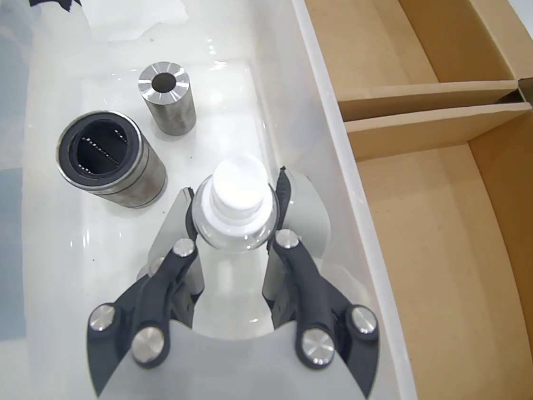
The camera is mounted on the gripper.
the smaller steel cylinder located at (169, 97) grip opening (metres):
0.037
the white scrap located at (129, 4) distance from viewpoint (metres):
0.162
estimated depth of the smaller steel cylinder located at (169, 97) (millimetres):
165
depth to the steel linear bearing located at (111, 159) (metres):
0.176
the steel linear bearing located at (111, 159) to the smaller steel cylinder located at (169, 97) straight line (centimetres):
6.7
